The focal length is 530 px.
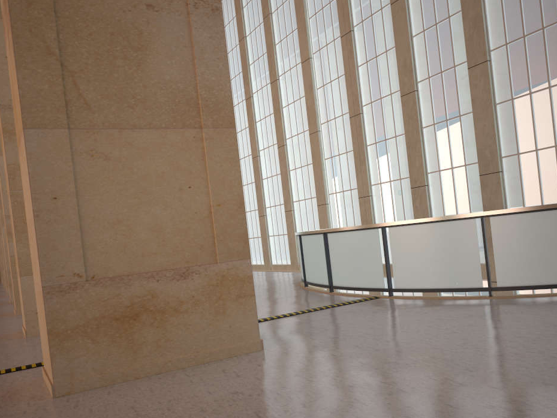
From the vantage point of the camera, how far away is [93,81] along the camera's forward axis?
750cm

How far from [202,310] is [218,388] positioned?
1.72 metres

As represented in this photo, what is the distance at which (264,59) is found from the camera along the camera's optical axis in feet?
98.3

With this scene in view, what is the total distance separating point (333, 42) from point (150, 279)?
19130 millimetres

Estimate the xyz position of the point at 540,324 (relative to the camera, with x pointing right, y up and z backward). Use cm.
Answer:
(392, -173, -779)

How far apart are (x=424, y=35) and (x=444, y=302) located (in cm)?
1190

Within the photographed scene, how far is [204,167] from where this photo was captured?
816 centimetres

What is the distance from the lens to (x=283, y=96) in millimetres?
28499

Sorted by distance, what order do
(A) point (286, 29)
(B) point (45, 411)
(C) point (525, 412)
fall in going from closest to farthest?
(C) point (525, 412), (B) point (45, 411), (A) point (286, 29)

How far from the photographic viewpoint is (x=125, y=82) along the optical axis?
772 cm

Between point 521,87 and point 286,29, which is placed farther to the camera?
point 286,29

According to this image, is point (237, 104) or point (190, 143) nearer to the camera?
point (190, 143)

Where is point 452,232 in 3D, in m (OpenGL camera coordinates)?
(3.71, -0.51, -11.20)

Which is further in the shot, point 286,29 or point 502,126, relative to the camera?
point 286,29

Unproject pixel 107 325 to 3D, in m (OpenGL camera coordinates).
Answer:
(-2.34, -1.60, -7.23)

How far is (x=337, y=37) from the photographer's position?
23.9 meters

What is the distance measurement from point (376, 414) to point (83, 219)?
4645 millimetres

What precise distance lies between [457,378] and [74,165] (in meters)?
5.55

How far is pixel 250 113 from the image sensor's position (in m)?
31.7

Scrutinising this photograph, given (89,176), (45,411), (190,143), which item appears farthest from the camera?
(190,143)

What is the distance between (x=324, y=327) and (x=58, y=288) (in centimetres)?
469

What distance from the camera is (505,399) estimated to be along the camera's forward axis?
489cm

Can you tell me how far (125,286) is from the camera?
24.3 ft
